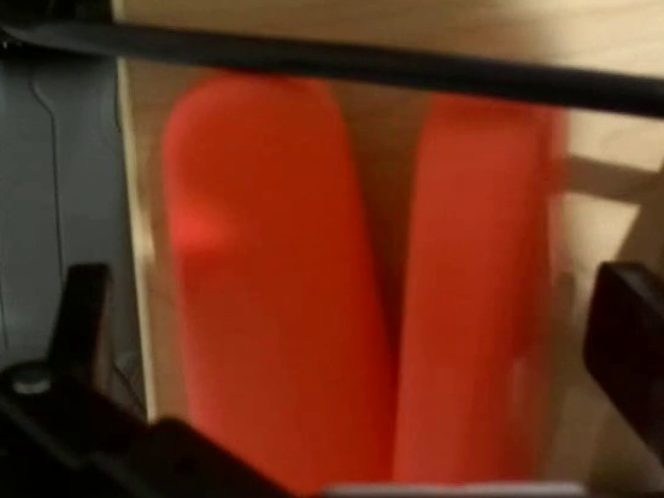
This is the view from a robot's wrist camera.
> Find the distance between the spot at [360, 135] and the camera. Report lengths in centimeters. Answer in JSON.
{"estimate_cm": 17.2}
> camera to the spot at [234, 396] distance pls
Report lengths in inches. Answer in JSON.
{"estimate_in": 6.7}
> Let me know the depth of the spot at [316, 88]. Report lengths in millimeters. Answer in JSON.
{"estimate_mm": 158}
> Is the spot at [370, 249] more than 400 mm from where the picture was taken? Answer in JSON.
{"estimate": false}
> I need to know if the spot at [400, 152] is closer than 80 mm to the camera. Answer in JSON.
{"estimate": false}
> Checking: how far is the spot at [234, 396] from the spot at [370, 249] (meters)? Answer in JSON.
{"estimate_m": 0.039}
